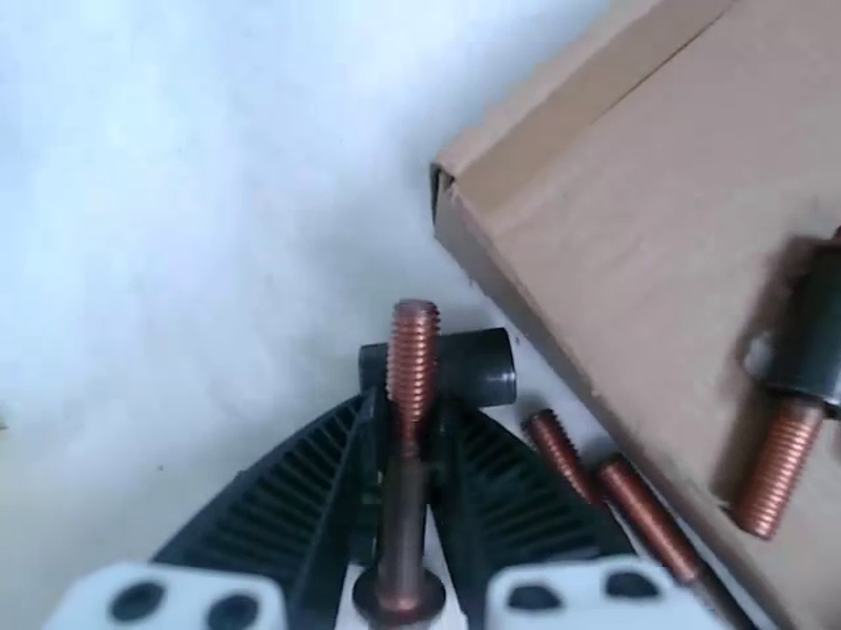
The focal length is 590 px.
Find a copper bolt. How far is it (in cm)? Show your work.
Pixel: (760, 504)
Opposite edges: (747, 532), (808, 402)
Size in the image = √((808 − 747)² + (532 − 402)²) = 144 px
Actual size ≈ 3.1 cm
Distance = focal length × actual size ÷ size in the image = 590 × 3.1 ÷ 144 = 12.7 cm
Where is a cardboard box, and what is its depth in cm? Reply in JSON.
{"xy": [635, 204], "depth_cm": 14.8}
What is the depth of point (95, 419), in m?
0.155
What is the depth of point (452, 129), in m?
0.157
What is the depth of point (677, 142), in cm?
14.9
